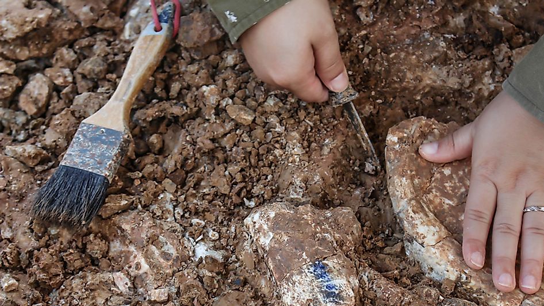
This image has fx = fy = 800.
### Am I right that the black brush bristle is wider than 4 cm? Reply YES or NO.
YES

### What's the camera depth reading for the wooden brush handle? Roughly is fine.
Depth: 72 cm.

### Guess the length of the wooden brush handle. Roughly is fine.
Approximately 12 cm.

